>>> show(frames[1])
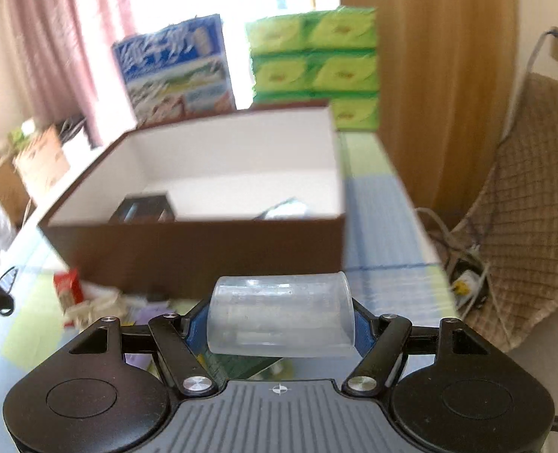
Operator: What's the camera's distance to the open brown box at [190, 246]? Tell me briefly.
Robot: About 22.1 cm from the camera.
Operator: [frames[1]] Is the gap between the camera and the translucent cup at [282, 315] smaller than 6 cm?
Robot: No
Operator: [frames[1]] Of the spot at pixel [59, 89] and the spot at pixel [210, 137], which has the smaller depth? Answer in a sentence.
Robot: It's the spot at pixel [210, 137].
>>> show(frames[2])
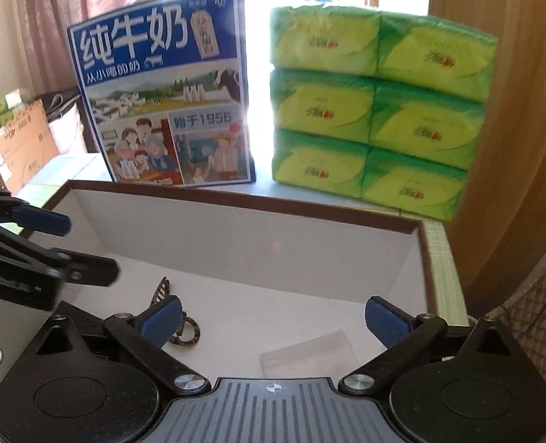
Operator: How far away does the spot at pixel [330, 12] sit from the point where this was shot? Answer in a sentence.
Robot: I'd say 25.2 cm.
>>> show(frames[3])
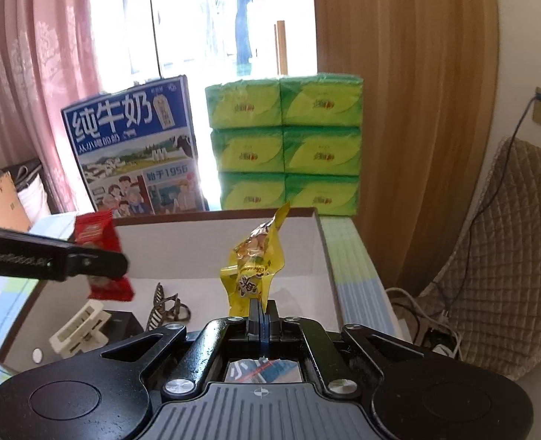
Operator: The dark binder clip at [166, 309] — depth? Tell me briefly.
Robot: 35.2 cm or so.
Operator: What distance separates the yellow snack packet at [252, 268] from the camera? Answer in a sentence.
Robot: I'd say 13.1 cm.
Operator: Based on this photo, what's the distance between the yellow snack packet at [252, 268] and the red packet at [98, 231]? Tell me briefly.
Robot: 12.3 cm
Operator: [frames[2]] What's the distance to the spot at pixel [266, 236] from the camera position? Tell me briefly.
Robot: Close to 23.3 cm.
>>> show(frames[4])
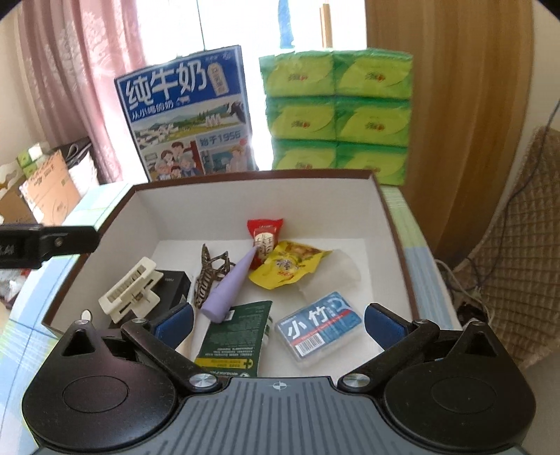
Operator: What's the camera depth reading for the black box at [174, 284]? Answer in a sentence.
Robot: It's roughly 29.4 cm from the lens.
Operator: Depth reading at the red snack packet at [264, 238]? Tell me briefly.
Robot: Somewhere near 34.7 cm.
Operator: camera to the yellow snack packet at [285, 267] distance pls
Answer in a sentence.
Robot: That's 32.0 cm.
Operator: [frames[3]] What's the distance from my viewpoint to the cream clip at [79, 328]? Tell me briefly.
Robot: Somewhere near 23.5 cm.
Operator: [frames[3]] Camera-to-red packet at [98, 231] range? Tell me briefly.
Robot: Depth: 17.2 cm.
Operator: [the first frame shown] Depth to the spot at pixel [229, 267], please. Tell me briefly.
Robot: Estimated at 23.5 cm.
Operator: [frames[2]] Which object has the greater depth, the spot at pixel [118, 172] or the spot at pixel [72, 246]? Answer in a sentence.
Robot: The spot at pixel [118, 172] is further.
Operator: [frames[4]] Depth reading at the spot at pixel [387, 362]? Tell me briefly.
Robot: 6.3 cm from the camera.
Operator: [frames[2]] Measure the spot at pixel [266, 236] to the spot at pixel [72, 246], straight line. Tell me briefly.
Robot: Around 22.4 cm.
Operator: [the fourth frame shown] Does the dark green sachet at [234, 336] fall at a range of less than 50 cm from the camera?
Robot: Yes
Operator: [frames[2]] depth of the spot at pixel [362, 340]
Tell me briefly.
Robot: Around 24.1 cm.
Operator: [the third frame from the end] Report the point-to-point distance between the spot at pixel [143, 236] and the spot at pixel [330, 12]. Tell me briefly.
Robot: approx 31.3 cm
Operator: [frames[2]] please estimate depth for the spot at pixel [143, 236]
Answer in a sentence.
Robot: That's 27.8 cm.
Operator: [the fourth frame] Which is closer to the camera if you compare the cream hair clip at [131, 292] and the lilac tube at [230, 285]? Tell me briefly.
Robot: The cream hair clip, by the look of it.
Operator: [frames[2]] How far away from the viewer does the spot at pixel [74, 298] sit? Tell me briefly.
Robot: Somewhere near 27.6 cm.
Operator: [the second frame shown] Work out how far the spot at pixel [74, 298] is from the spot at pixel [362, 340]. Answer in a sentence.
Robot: It comes to 32.0 cm.
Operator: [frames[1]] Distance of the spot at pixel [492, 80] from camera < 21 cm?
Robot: No
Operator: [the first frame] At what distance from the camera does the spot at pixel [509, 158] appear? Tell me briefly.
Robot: 51.7 cm from the camera.
